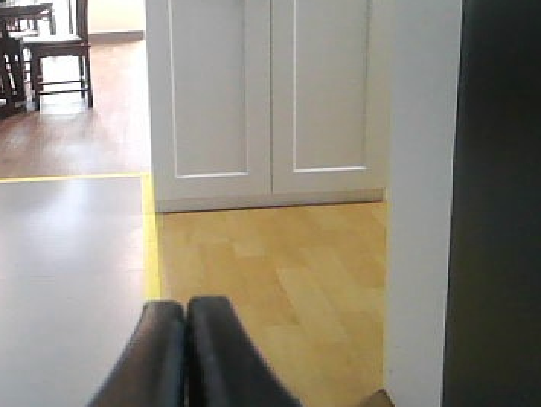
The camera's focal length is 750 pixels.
**Checking: how far is the spot at pixel column 144, row 285 from my camera right now?**
7.9 ft

**Which of the spot at pixel column 445, row 63 and the spot at pixel column 0, row 304 is at the front, depth-wise?**
the spot at pixel column 445, row 63

**How far off is the spot at pixel column 447, row 311 from whoever took this picture?**
4.4 ft

**Am I right that the spot at pixel column 201, row 153 is closer to the camera than the spot at pixel column 462, row 162, or not? Yes or no?**
no

**Depth of the spot at pixel column 368, row 23 from the viewer?**
9.5 ft

